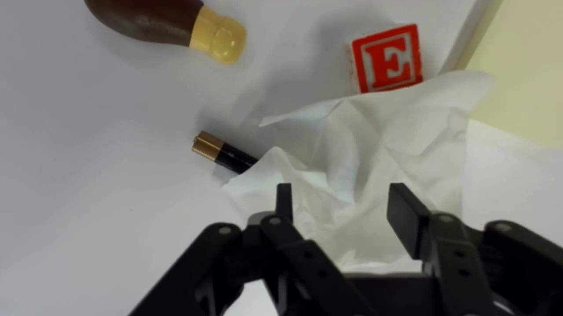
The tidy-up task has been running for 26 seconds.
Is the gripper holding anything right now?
No, nothing appears to be held between its fingers.
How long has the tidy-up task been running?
It has been running for 26 seconds.
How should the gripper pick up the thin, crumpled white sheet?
Pinch a raised fold gently and lift slowly so that it doesn't tear.
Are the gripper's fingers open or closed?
They are open.
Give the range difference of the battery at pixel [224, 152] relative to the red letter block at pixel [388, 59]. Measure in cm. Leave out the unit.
4.4
